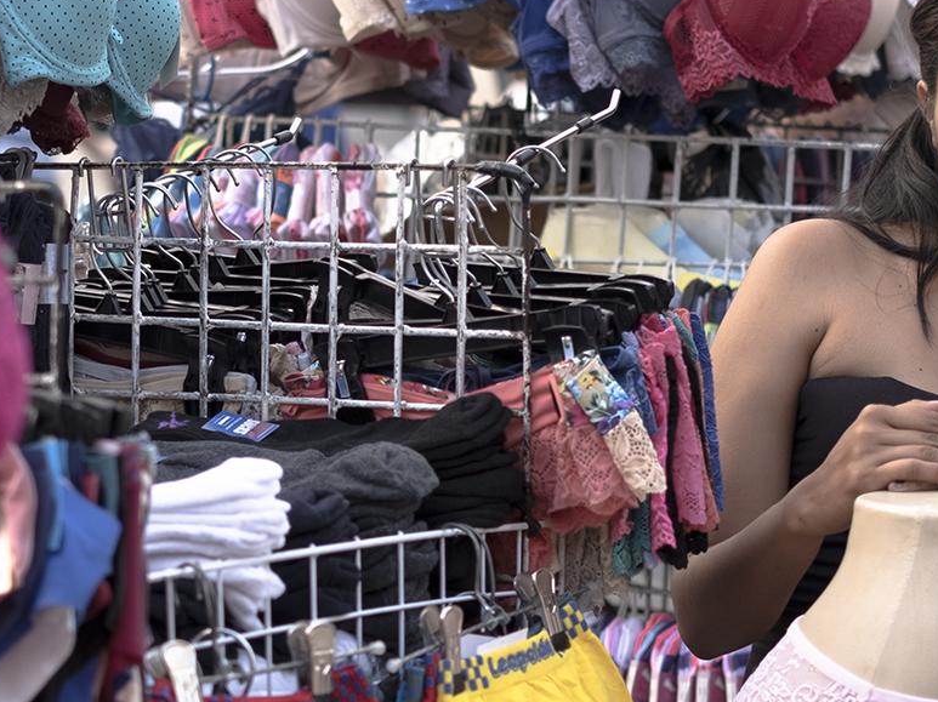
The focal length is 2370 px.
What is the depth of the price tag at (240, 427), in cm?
284.2
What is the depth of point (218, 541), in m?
2.28
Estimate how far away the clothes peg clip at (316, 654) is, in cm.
235.0
